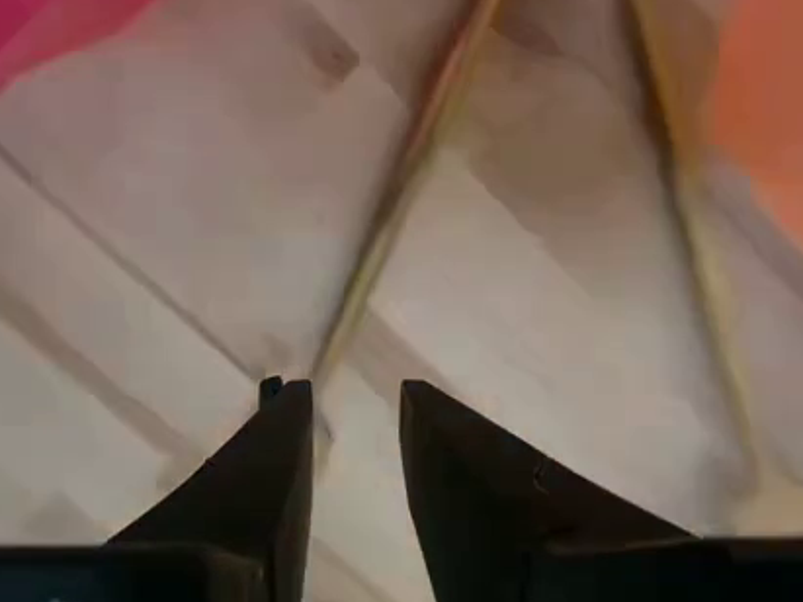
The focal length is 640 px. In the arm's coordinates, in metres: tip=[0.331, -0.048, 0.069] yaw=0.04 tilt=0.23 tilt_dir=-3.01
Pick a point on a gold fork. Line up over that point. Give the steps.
Gold fork: pixel (401, 172)
Where the gripper would land: (407, 278)
Error right in the picture ≈ -0.003 m
Error up in the picture ≈ 0.028 m
Picture right, in the arm's axes = (cos(yaw), sin(yaw)) = (cos(0.04), sin(0.04)) = (0.999, 0.040)
Picture up, in the arm's axes = (-sin(yaw), cos(yaw)) = (-0.040, 0.999)
Move = error right * picture right + error up * picture up = -0.003 * (0.999, 0.040) + 0.028 * (-0.040, 0.999) = (-0.004, 0.028) m
Target = tip + move = (0.331, -0.048) + (-0.004, 0.028) = (0.327, -0.020) m
Distance to move = sqrt((-0.004)^2 + 0.028^2) = 0.028 m
Lined up before moving (within 0.02 m)? 0.028 >= 0.02, so no
